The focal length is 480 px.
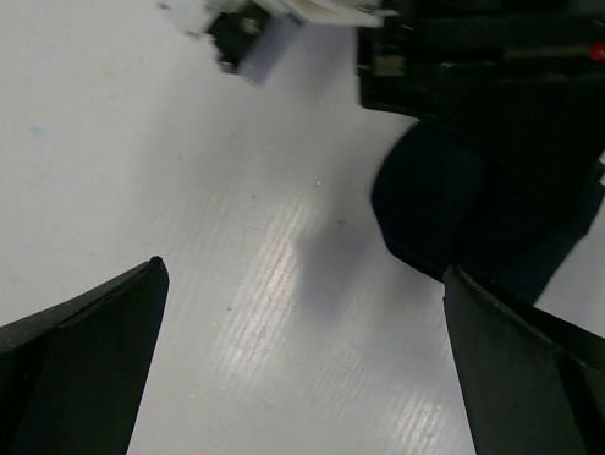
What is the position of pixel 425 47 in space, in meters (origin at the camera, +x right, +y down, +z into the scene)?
(0.041, -0.060, 0.156)

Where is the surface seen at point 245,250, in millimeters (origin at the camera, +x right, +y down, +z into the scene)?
(-32, 12, 270)

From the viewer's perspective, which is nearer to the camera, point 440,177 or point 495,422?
point 495,422

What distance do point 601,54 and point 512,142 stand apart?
45 millimetres

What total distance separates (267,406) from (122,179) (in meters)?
0.15

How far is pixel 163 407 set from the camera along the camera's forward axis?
0.922 feet

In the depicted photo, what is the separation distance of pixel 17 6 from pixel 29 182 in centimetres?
10.6

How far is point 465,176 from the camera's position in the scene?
22.8 centimetres

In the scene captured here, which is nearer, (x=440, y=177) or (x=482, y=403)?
(x=482, y=403)

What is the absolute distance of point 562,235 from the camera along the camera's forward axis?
0.729 ft

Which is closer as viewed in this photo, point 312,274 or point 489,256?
point 489,256

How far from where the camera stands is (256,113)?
0.27 metres

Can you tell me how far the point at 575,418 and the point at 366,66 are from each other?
0.13 meters

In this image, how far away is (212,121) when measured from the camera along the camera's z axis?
0.888 feet

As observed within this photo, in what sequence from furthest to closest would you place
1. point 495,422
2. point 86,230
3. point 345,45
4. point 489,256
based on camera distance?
point 86,230, point 345,45, point 489,256, point 495,422

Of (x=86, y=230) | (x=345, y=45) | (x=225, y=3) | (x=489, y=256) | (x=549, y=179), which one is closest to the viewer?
(x=225, y=3)

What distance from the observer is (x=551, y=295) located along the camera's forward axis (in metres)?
0.24

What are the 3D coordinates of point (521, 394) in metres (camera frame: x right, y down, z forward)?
(0.042, 0.032, 0.090)

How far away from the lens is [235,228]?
270 millimetres

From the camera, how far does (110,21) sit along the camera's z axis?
0.28 m

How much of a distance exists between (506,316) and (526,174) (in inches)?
4.79

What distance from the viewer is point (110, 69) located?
280mm

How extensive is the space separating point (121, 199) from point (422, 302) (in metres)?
0.18
